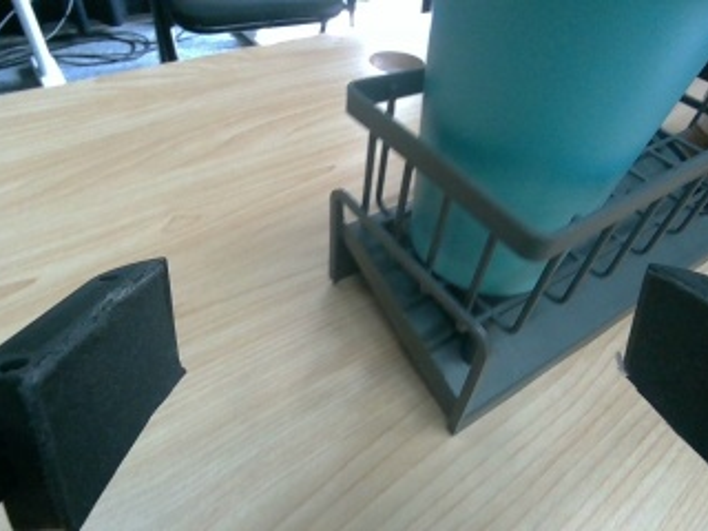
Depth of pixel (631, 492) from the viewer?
~17.9 cm
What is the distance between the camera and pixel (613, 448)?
~19.1 cm
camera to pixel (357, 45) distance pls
~45.2 cm
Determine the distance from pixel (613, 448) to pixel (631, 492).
~1.7 cm
